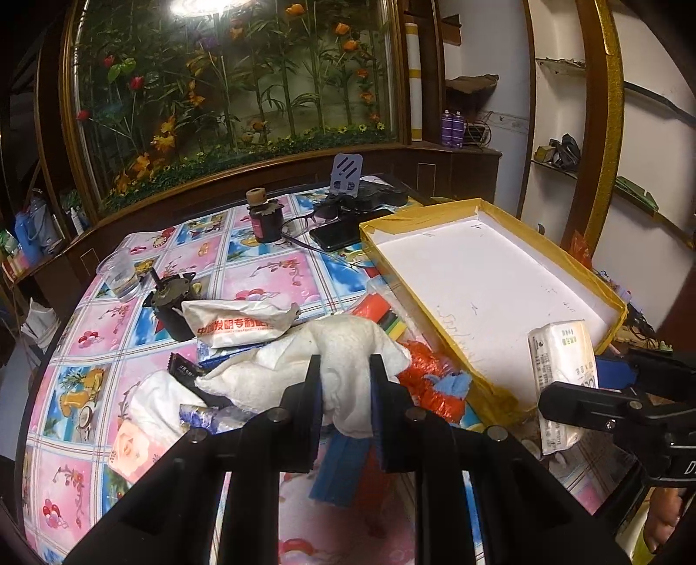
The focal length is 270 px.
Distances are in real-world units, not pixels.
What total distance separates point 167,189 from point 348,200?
3.743 feet

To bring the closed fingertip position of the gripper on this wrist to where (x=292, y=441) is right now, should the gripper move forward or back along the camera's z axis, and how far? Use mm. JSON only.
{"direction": "back", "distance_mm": 58}

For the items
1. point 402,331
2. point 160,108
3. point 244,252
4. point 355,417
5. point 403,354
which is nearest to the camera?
point 355,417

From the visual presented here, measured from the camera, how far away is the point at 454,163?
1.263m

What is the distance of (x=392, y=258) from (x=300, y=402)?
30.5 cm

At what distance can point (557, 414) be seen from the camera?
0.084 meters

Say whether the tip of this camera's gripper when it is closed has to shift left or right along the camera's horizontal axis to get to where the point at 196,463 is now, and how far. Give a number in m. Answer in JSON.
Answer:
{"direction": "left", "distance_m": 0.041}

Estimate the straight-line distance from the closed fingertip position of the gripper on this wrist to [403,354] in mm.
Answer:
30

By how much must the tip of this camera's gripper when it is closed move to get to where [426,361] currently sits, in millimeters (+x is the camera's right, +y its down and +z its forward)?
(63, 20, 71)

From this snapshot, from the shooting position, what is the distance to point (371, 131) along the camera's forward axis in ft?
4.110

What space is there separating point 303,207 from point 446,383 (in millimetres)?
487

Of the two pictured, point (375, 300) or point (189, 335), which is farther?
point (189, 335)

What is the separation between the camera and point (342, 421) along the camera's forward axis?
10.7cm

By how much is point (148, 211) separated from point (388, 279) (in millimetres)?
1343

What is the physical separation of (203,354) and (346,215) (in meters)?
0.351

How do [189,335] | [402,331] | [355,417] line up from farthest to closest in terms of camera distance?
[189,335], [402,331], [355,417]

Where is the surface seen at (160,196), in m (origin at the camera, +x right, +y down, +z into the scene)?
(-0.925, -0.476, 1.029)

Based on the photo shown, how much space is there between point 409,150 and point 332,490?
4.992ft

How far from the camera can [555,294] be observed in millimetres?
269

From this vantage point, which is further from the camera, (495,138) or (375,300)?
(495,138)

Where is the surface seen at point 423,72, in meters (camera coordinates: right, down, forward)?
(0.459, -1.316, 1.149)

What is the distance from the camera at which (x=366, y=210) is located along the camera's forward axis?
510mm

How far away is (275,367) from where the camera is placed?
0.401 feet

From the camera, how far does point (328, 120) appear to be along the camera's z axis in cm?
120.6

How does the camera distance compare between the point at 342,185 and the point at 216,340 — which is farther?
the point at 342,185

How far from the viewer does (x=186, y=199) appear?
1.099 metres

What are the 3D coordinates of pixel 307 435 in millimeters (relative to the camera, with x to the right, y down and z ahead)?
(-12, 44, 74)
